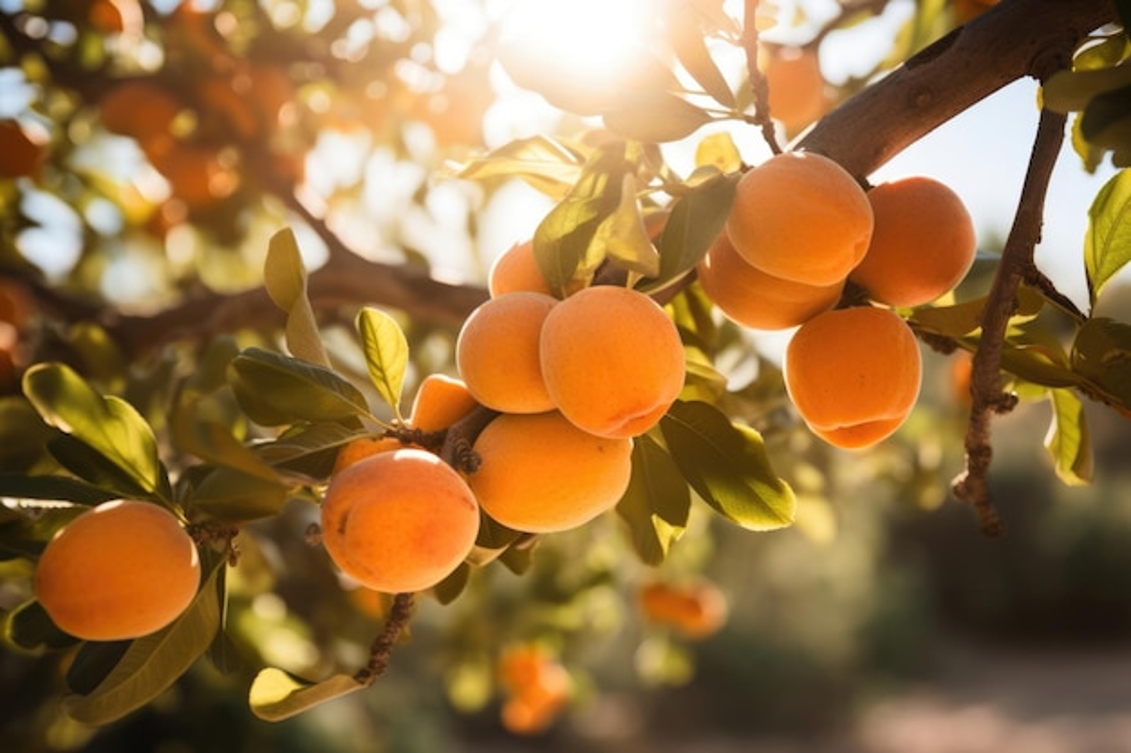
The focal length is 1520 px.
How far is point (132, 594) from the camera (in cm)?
43.8
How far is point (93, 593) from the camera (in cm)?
43.4
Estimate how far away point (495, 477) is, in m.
0.467
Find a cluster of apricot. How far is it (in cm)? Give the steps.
Pixel: (524, 441)
Endpoints: (340, 567), (658, 307)
Span in pixels = √((658 − 340)² + (567 − 307)²) = 411 px
Real span ≈ 12.4 cm
Distance = focal length × real span / span in pixels = 1520 × 12.4 / 411 = 45.9 cm
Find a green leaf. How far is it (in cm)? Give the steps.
Pixel: (152, 661)
Endpoints: (84, 723), (223, 566)
Span in pixels = √((223 − 84)² + (723 − 566)²) = 210 px
Real span ≈ 6.6 cm
Distance = focal length × real span / span in pixels = 1520 × 6.6 / 210 = 47.8 cm
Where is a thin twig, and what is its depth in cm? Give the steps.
Pixel: (1001, 316)
Endpoints: (983, 529), (1048, 111)
Span in pixels = √((1048 − 983)² + (529 − 111)²) = 423 px
Real span ≈ 14.2 cm
Distance = focal length × real span / span in pixels = 1520 × 14.2 / 423 = 51.0 cm
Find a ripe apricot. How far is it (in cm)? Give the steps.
Pixel: (118, 571)
Endpoints: (37, 596), (196, 548)
Span in pixels = √((196 − 37)² + (596 − 548)²) = 166 px
Real span ≈ 4.8 cm
Distance = focal length × real span / span in pixels = 1520 × 4.8 / 166 = 44.0 cm
